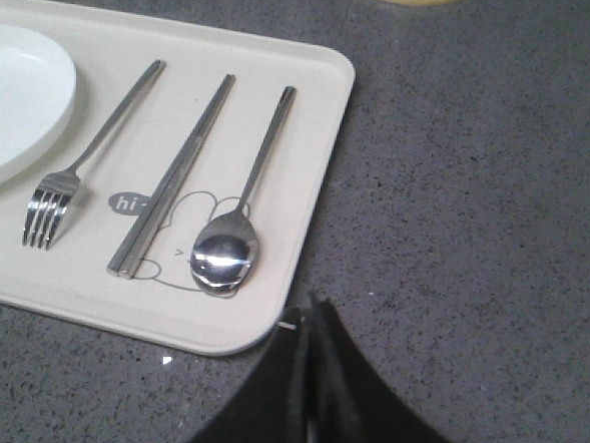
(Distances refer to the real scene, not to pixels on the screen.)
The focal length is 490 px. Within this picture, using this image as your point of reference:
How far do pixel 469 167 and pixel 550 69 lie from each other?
146mm

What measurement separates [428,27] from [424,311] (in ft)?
0.950

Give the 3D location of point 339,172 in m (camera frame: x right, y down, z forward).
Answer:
(0.030, -0.033, 0.334)

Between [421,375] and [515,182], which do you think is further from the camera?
[515,182]

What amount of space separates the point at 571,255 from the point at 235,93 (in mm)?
256

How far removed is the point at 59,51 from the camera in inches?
14.75

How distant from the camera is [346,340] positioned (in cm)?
9.5

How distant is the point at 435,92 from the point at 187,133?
19.5 cm

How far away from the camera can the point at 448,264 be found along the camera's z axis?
0.289m

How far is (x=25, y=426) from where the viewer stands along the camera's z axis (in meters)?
0.233

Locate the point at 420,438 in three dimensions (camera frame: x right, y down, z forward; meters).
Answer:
(0.016, 0.028, 0.065)

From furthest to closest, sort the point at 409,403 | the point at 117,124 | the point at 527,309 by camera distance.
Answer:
the point at 117,124 > the point at 527,309 > the point at 409,403

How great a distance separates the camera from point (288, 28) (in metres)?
0.441

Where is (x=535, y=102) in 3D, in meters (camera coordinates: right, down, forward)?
(0.186, -0.092, 0.380)

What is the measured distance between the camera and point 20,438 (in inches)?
9.05

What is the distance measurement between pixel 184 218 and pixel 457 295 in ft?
0.549

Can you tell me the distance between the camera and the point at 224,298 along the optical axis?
273 mm

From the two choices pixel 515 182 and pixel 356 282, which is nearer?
pixel 356 282

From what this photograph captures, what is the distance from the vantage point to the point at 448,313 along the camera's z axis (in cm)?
26.9

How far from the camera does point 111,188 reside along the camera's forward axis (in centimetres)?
32.1

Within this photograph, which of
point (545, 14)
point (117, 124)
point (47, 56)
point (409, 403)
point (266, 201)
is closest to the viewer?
point (409, 403)

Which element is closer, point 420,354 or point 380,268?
point 420,354

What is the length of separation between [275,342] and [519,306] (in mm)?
219
